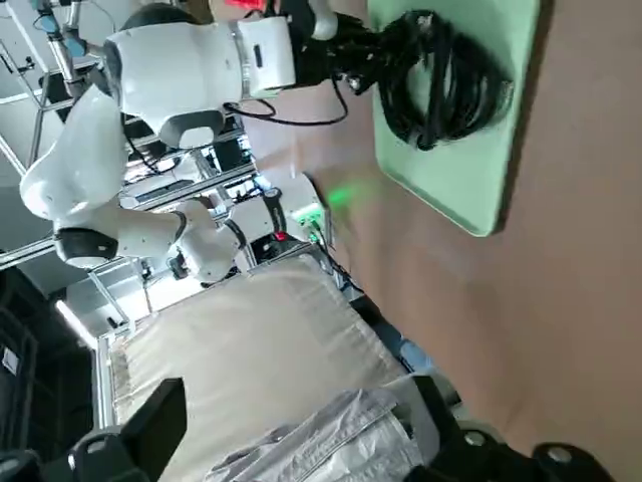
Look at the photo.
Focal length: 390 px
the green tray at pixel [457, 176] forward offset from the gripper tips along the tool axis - 38.6 cm
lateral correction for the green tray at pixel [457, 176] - Right
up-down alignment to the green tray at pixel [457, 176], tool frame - Up by 10.1 cm
